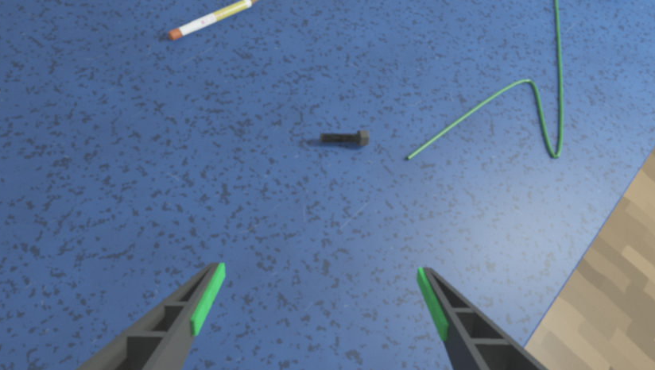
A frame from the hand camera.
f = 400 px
- the point at x=356, y=52 depth beyond the bolt at pixel x=346, y=137: 6.4 centimeters
- the point at x=87, y=17 depth beyond the point at x=72, y=164: 6.6 centimeters
- the point at x=493, y=20 depth beyond the point at x=398, y=238: 15.8 centimeters
- measured distance the pen at pixel x=211, y=18 to the point at x=87, y=17: 10.3 centimeters
- the pen at pixel x=211, y=18 or the point at x=640, y=184 farther away: the point at x=640, y=184
- est. distance the bolt at pixel x=346, y=137 to the point at x=72, y=164: 20.1 centimeters
